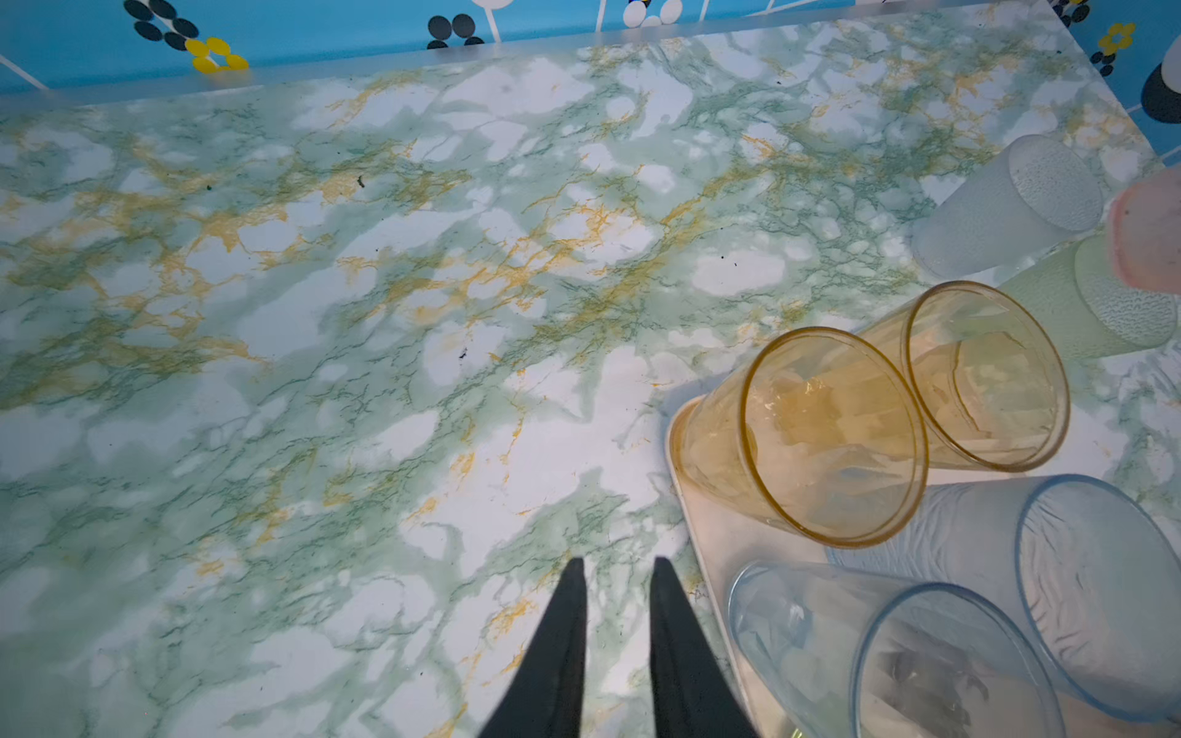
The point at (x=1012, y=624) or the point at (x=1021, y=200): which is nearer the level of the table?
the point at (x=1021, y=200)
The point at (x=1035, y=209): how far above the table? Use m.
0.098 m
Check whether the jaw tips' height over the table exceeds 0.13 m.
yes
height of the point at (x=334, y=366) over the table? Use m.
0.000 m
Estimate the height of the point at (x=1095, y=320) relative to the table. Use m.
0.096 m
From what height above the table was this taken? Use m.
0.300 m
